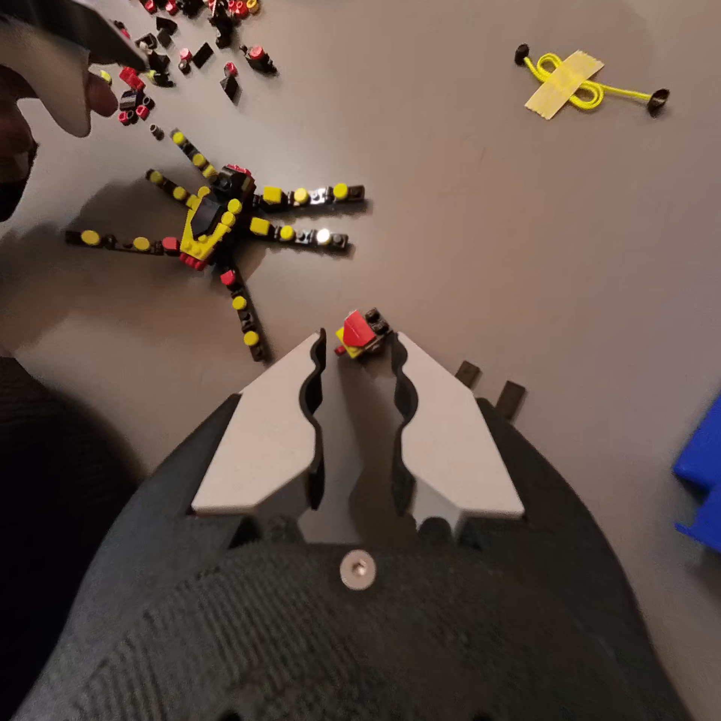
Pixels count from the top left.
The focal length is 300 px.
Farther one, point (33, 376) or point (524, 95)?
I'd go with point (33, 376).
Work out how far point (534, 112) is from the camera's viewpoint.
It's about 15.2 cm away.
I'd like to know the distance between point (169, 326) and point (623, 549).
They're about 26.1 cm apart.
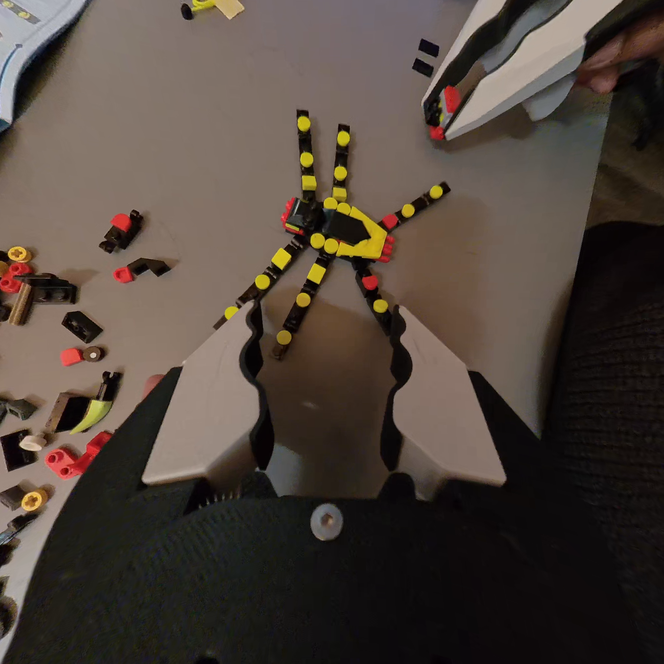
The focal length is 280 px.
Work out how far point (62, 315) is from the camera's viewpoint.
It's about 14.1 cm away.
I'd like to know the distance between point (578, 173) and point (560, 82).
They're about 9.1 cm apart.
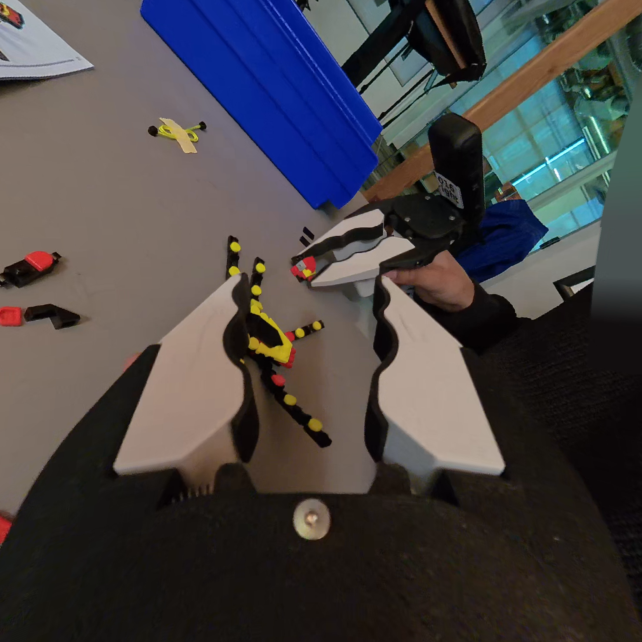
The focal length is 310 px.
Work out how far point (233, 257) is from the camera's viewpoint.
It's about 23.6 cm away.
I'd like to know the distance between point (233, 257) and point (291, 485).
They're about 16.1 cm apart.
